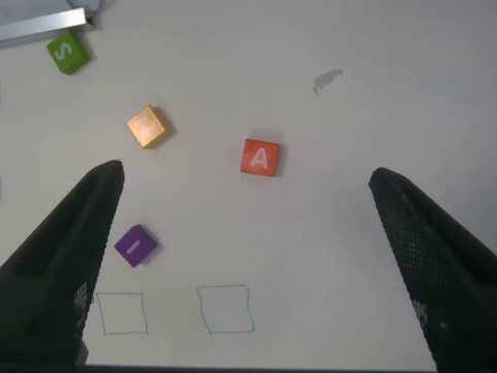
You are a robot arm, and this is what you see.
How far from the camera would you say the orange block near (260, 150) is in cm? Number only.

29.8

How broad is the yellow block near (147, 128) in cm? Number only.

2.9

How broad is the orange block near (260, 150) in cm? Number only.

3.0

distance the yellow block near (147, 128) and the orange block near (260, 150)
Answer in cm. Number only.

10.7

